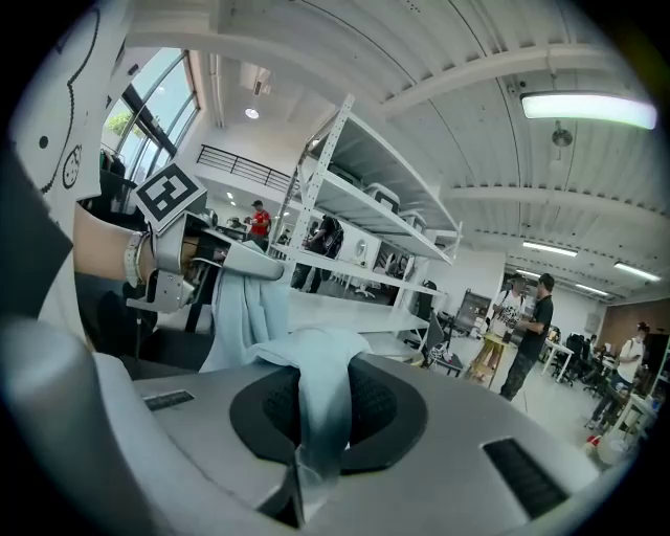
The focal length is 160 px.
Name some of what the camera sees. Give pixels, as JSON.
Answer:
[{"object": "fabric", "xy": [314, 403]}]

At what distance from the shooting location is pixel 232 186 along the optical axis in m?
5.156

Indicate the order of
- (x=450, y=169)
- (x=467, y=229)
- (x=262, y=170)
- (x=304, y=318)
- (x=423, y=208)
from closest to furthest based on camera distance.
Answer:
(x=304, y=318) → (x=423, y=208) → (x=450, y=169) → (x=467, y=229) → (x=262, y=170)

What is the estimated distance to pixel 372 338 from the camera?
75.25 inches

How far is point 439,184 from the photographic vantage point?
2.067m

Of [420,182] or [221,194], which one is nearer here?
[420,182]

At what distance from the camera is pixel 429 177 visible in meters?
2.262

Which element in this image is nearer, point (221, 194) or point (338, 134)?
point (338, 134)

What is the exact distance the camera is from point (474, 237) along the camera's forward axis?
12.002 ft

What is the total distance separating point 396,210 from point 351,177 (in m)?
0.445

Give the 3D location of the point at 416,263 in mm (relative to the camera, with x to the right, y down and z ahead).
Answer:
(1180, -60, 2166)

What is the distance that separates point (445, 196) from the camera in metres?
2.352

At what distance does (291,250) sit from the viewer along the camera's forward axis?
69.3 cm

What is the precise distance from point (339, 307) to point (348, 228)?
169.39 inches

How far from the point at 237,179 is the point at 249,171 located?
1.938 ft

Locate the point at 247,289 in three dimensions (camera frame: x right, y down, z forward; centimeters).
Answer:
(-10.6, 2.7, 17.6)

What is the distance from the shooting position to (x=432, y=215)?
5.185 ft

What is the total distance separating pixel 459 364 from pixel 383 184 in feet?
6.213
